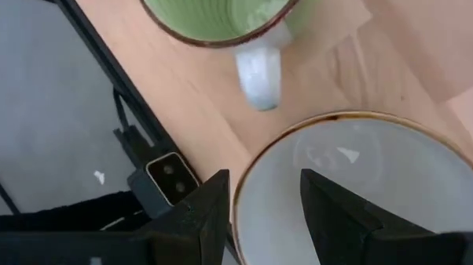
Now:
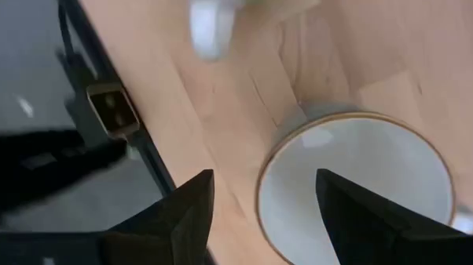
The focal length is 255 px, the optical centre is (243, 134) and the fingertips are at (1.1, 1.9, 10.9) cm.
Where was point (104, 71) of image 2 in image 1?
[158, 138]
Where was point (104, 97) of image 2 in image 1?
[161, 166]
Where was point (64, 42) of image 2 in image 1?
[120, 120]
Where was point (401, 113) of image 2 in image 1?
out of view
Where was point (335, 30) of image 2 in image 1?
[398, 42]
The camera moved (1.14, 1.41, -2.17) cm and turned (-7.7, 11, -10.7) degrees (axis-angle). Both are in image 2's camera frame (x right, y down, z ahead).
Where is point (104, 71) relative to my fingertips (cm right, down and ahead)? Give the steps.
Same point in image 1: (158, 138)
Lens distortion: small
Without the rotation = (158, 138) rotated by (7.7, -11, 10.7) degrees = (102, 80)
Disparity in y = 80 - 71 = 9 px, too small to triangulate
Depth by eye ≈ 24.3 cm
Right of the camera ≈ -13.4 cm
Down from the camera ≈ -6.1 cm
Offset = (right, down, depth) - fingertips = (-13.4, -6.1, 24.3) - (1.1, 1.9, 10.9) = (-14.5, -8.0, 13.4) cm
Between the fingers? no
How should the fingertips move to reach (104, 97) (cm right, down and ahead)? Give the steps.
Same point in image 1: (161, 166)
Lens distortion: small
Without the rotation = (161, 166) rotated by (7.7, -11, 10.7) degrees = (102, 111)
Disparity in y = 111 - 97 = 14 px
Pixels from centre = 111 - 134 = -23 px
Depth = (focal length · move down - pixels from centre · move ahead) / disparity = (255 · 1.41 - (-23) · (-2.17)) / 14 = (359.55 - 49.91) / 14 = 309.64 / 14 = 22.1 cm
Right of the camera ≈ -12.2 cm
Down from the camera ≈ -3.3 cm
Offset = (right, down, depth) - fingertips = (-12.2, -3.3, 22.1) - (1.1, 1.9, 10.9) = (-13.3, -5.2, 11.2) cm
Between the fingers? no
